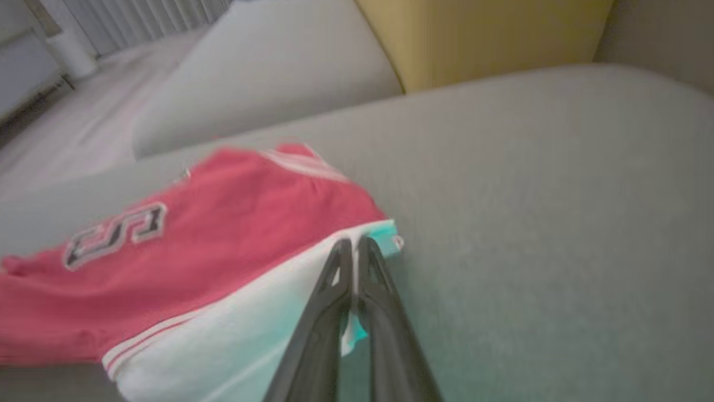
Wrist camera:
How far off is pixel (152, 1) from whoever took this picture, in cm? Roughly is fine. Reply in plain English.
Pixel (152, 1) has a depth from the camera of 302 cm.
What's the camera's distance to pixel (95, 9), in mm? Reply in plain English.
From where the picture was taken, pixel (95, 9) is about 2976 mm away.
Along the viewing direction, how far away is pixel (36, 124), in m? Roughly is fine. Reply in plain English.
Measured from the camera, pixel (36, 124) is 1.97 m away.
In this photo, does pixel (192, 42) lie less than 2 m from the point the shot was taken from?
no
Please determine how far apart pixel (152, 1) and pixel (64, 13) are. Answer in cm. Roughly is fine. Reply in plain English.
Between pixel (152, 1) and pixel (64, 13), the distance is 87 cm.
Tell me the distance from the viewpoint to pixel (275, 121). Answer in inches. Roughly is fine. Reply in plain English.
Pixel (275, 121) is at a depth of 22 in.
